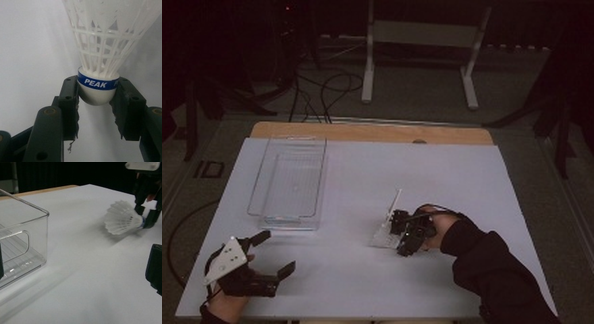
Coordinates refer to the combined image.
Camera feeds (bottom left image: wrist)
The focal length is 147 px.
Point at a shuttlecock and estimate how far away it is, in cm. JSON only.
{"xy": [121, 218], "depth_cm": 29.1}
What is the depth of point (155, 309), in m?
0.168
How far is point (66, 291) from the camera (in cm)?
18.0
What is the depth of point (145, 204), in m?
0.500
